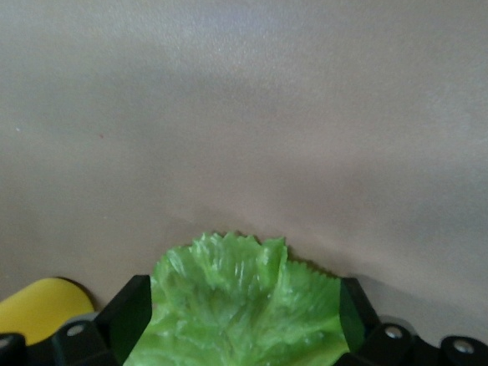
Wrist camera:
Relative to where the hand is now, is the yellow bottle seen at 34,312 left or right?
left
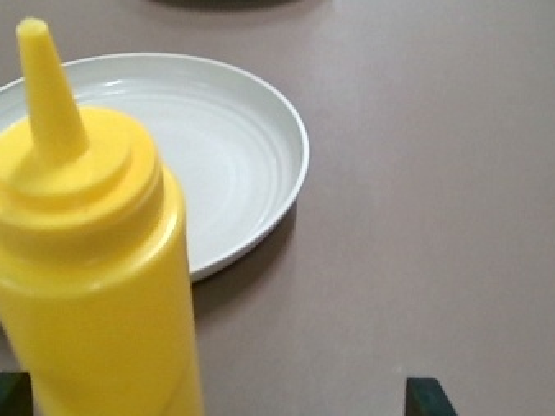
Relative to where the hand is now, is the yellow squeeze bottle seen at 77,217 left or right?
left
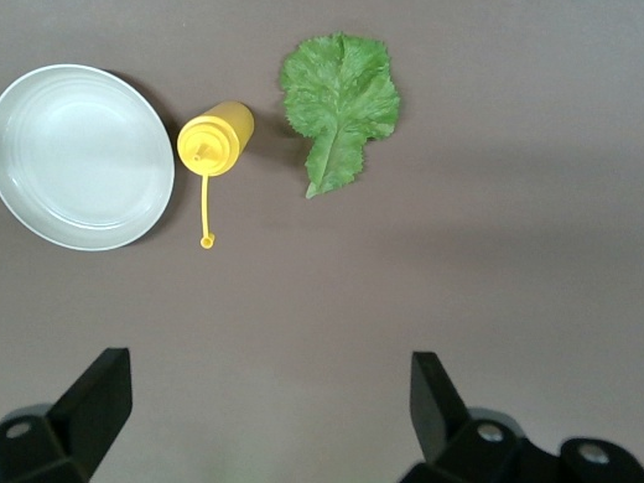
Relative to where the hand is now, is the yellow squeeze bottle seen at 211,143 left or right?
left
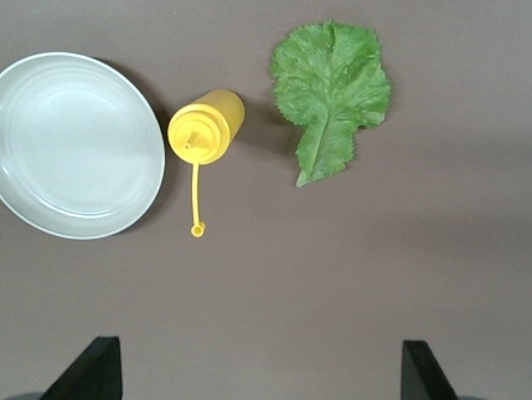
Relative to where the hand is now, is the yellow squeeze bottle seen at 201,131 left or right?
left
